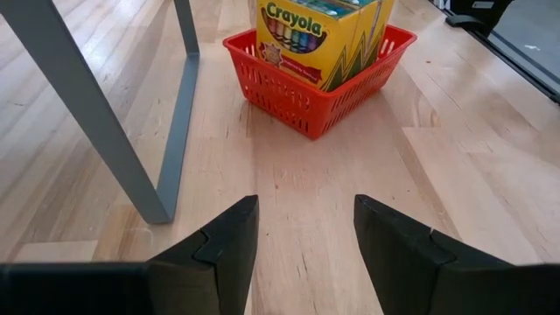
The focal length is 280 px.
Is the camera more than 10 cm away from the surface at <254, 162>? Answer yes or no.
Yes.
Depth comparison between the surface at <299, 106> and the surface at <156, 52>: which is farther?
The surface at <156, 52>.
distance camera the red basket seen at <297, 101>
22.5 cm.
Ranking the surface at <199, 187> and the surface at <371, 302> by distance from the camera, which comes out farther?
The surface at <199, 187>.
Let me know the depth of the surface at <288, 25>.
20.1 cm.
